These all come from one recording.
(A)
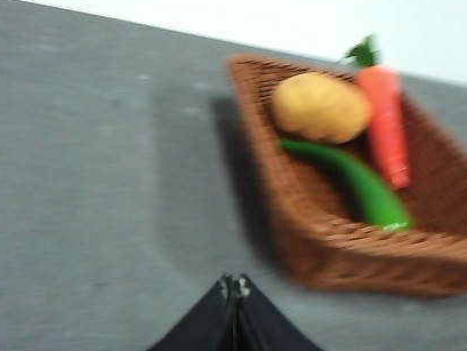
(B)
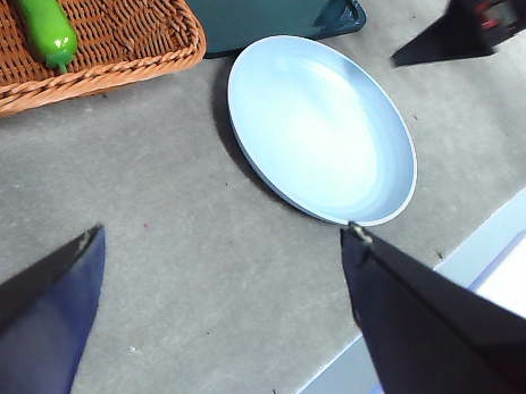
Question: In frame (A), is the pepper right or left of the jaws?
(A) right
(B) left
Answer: (A)

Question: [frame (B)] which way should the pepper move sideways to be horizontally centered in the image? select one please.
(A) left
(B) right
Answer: (B)

